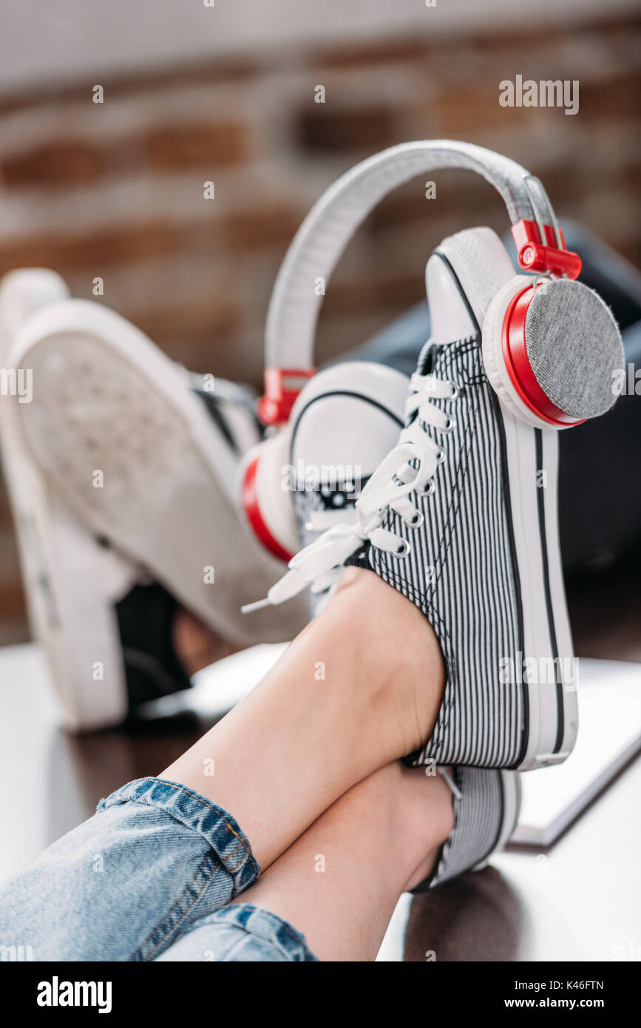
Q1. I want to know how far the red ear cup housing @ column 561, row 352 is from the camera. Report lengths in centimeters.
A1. 70.2 cm.

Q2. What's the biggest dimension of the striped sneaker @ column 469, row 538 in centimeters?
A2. 26.4 cm.

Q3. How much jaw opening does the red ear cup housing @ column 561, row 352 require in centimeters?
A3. 7.1 cm.

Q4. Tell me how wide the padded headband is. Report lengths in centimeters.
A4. 12.2 cm.

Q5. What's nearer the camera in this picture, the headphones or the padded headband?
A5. The headphones.

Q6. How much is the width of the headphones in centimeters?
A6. 16.5 cm.

